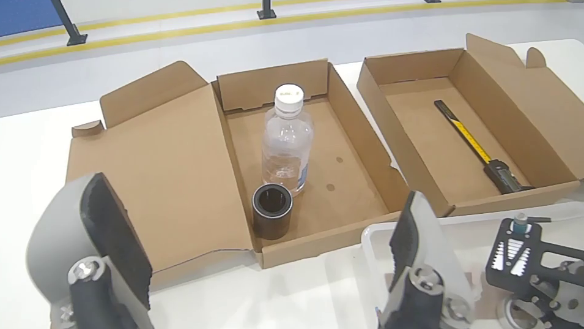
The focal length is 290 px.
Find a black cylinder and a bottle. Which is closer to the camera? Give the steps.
Black cylinder: at (273, 201), depth ≈ 38.3 cm
Bottle: at (288, 132), depth ≈ 33.4 cm
Compare the depths: 33.4 < 38.3
Answer: bottle
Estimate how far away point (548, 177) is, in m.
0.421
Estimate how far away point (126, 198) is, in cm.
42.3
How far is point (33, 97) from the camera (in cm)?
186.8
